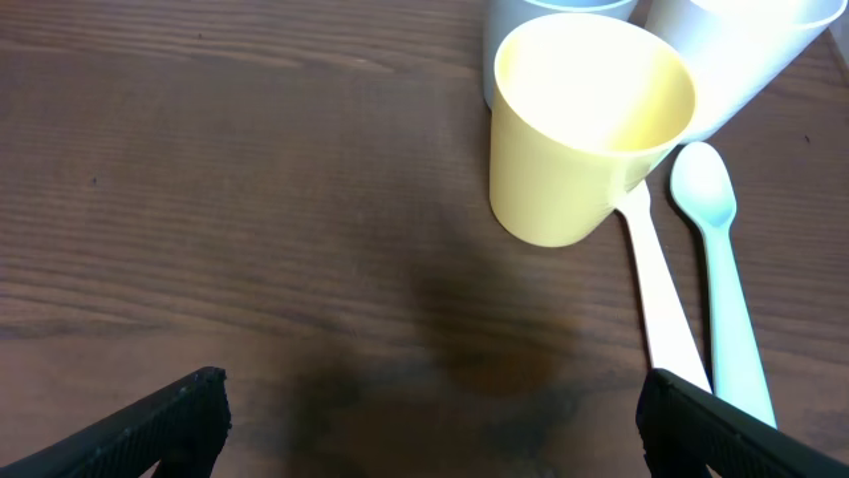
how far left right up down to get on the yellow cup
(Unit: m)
Right by 0.080 meters, up by 0.040 meters
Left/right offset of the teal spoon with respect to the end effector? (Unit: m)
Right by 0.148 meters
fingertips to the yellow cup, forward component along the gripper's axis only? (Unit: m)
0.141 meters
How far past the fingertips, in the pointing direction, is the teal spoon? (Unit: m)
0.145 meters
